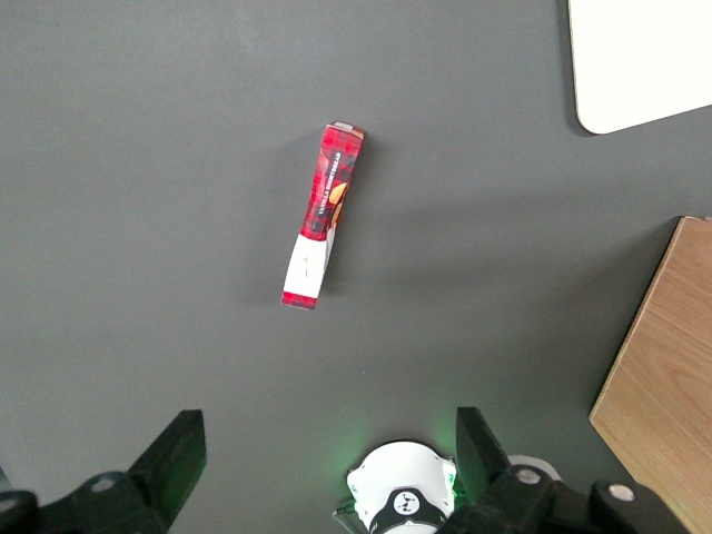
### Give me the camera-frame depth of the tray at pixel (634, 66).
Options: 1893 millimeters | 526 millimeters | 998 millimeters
526 millimeters

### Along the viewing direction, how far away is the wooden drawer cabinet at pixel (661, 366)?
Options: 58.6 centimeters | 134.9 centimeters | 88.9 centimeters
58.6 centimeters

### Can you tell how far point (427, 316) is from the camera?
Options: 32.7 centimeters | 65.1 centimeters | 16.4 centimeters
65.1 centimeters

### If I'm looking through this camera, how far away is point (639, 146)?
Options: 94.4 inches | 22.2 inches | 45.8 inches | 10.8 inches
22.2 inches

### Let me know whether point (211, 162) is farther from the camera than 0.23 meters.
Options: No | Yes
Yes

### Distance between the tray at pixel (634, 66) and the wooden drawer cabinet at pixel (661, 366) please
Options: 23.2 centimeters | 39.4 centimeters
39.4 centimeters

